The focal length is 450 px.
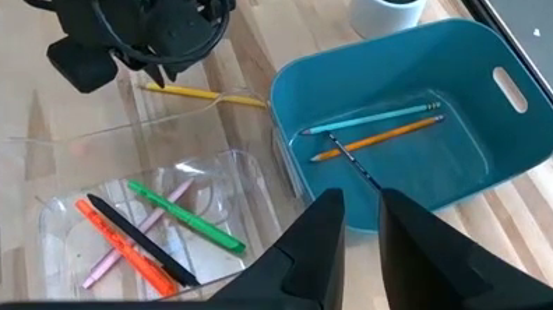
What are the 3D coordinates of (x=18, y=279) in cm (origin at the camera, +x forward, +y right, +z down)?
(46.3, -24.3, 11.8)

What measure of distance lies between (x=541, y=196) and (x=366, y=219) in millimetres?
223

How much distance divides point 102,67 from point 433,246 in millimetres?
360

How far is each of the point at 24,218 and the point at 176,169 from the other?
0.507 ft

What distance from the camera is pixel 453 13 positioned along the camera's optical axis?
0.652 metres

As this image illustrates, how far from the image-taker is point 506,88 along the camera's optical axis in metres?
0.506

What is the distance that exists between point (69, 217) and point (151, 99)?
159mm

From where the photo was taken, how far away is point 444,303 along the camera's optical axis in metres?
0.064

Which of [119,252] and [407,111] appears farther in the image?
[407,111]

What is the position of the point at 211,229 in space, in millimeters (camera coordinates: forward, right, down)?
(484, -65, 77)

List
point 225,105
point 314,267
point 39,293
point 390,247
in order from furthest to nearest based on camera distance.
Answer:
point 225,105 → point 39,293 → point 390,247 → point 314,267

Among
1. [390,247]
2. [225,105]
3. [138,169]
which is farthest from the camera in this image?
[225,105]

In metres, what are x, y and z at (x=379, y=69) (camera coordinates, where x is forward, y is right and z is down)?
(0.512, 0.119, -0.100)

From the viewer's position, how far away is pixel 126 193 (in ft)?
1.657

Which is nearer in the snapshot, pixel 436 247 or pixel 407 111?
pixel 436 247

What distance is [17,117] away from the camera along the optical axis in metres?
0.538

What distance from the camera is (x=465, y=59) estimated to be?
0.520m

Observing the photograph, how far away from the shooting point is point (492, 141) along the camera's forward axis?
526 mm

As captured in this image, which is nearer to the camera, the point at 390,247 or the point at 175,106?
the point at 390,247

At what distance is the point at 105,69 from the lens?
1.249ft

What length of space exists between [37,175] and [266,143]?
24.5 cm

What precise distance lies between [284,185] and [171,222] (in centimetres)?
12.7

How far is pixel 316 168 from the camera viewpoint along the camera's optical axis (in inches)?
20.88
